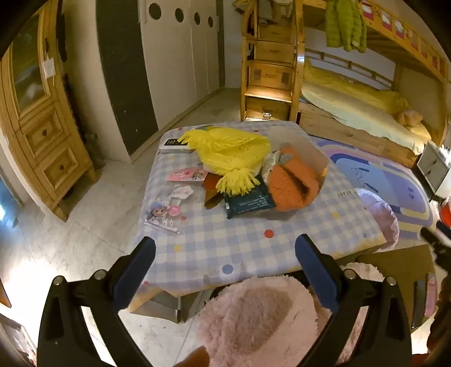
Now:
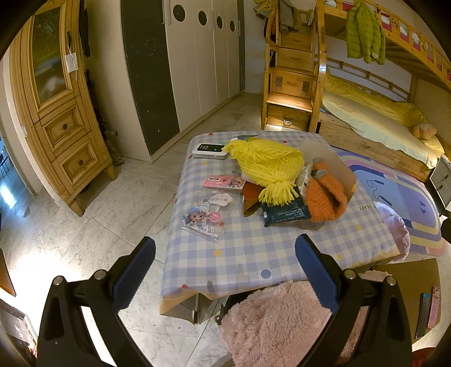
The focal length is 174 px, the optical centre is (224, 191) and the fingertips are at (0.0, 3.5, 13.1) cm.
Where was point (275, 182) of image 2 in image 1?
[232, 170]
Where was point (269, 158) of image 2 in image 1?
[229, 146]
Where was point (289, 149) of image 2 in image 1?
[250, 136]
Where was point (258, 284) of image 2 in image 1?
[220, 281]
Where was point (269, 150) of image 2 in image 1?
[228, 137]
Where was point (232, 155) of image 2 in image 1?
[190, 145]
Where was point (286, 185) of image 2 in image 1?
[244, 172]
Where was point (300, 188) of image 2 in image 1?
[264, 176]
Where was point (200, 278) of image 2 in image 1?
[161, 275]
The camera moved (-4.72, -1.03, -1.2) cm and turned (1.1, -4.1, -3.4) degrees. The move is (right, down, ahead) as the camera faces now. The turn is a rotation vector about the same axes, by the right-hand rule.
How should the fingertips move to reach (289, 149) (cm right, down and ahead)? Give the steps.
In image 1: (250, 136)
Lens distortion: too large to triangulate
Depth by eye ≈ 32.0 cm
Right of the camera ≈ 12.7 cm
Down from the camera ≈ -8.3 cm
From the fingertips = (right, down, depth) − fingertips = (12.7, -8.3, 32.0) − (0.0, 3.5, 13.1) = (12.7, -11.8, 18.9) cm
Is that point where the fingertips would close? no
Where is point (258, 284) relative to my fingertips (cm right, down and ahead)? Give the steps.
In image 1: (220, 281)
Lens distortion: too large to triangulate
Depth by eye ≈ 22.4 cm
Right of the camera ≈ 4.8 cm
Down from the camera ≈ 13.6 cm
From the fingertips = (right, down, depth) − fingertips = (4.8, 13.6, 22.4) − (0.0, 3.5, 13.1) = (4.8, 10.1, 9.3) cm
Is that point where the fingertips would close? no
